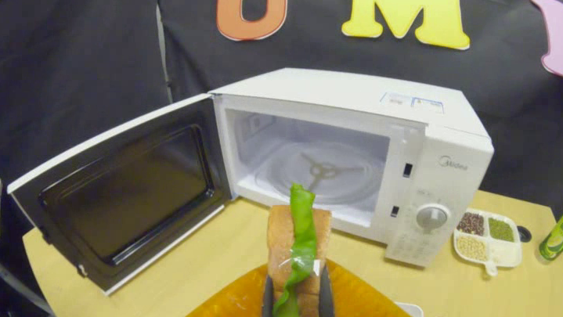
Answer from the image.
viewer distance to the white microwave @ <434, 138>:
22.7 cm.
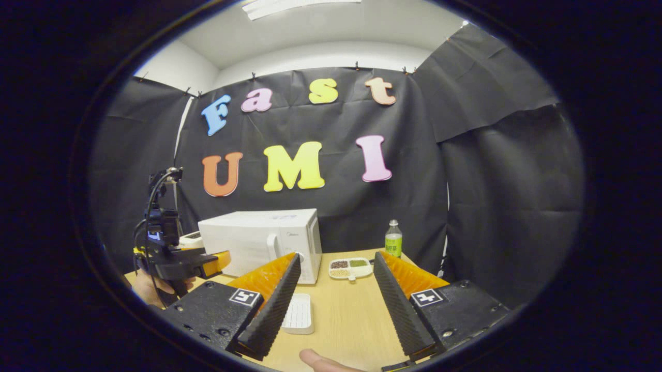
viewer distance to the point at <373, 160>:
85.6 cm.
